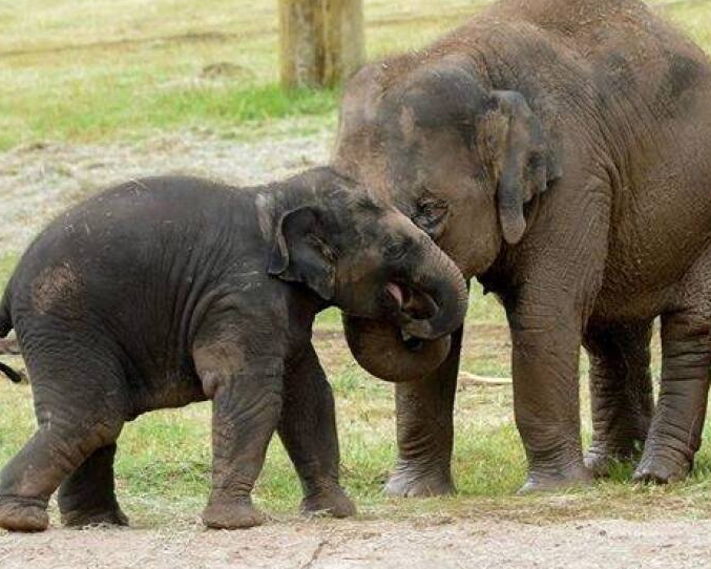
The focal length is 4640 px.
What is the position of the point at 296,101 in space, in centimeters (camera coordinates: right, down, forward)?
(-50, -157, 3981)

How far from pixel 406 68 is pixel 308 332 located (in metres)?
2.17

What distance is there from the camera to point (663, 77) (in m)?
18.9

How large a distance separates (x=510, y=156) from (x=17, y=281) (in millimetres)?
2472

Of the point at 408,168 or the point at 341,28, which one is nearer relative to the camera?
the point at 408,168

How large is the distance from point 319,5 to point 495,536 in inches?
979

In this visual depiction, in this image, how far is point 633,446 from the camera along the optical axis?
20873mm

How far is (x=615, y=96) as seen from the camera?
18654mm

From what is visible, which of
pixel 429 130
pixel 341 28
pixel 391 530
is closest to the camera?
pixel 391 530

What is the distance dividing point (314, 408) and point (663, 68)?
3.04m

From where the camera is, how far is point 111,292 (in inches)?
623

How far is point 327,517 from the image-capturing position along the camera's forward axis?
16.5m

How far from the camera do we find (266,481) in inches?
756

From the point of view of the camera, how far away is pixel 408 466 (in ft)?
62.9

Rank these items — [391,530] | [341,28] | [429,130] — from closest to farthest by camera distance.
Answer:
1. [391,530]
2. [429,130]
3. [341,28]

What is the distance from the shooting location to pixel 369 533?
14.9 metres

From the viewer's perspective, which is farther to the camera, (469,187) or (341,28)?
(341,28)

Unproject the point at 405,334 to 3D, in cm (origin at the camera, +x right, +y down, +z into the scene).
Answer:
(18, 18, 1669)

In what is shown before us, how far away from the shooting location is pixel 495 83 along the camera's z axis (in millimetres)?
18264

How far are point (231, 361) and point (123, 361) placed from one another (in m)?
0.52

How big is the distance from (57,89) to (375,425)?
2401cm

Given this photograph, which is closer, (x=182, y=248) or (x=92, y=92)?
(x=182, y=248)

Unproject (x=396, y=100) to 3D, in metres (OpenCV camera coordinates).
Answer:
(0.16, -0.71, 17.80)
